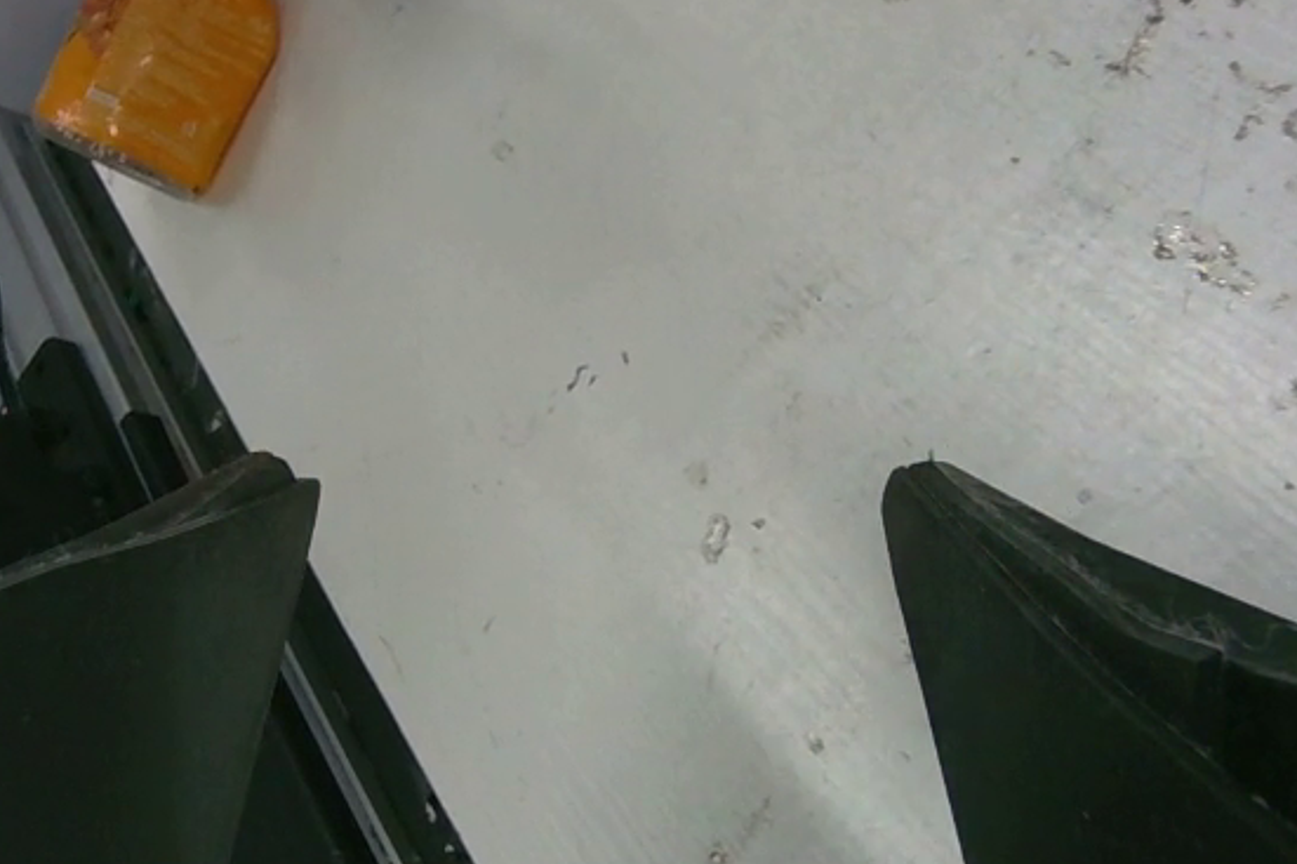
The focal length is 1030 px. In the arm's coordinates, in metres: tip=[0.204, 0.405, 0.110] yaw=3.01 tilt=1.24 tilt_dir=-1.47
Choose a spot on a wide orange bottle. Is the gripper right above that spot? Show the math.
Wide orange bottle: at (170, 48)
Where the gripper would land: (852, 545)
Offset right in the picture ≈ -0.225 m
Offset up in the picture ≈ 0.185 m
Picture right, in the arm's axes = (cos(yaw), sin(yaw)) = (cos(3.01), sin(3.01)) = (-0.991, 0.131)
Picture up, in the arm's axes = (-sin(yaw), cos(yaw)) = (-0.131, -0.991)
Move = offset right × picture right + offset up × picture up = -0.225 × (-0.991, 0.131) + 0.185 × (-0.131, -0.991) = (0.199, -0.213) m
Goal = tip + move = (0.204, 0.405) + (0.199, -0.213) = (0.403, 0.192) m
Length of the move = √(0.199² + (-0.213)²) = 0.291 m
Lined up (within 0.02 m)? 0.291 ≥ 0.02, so no
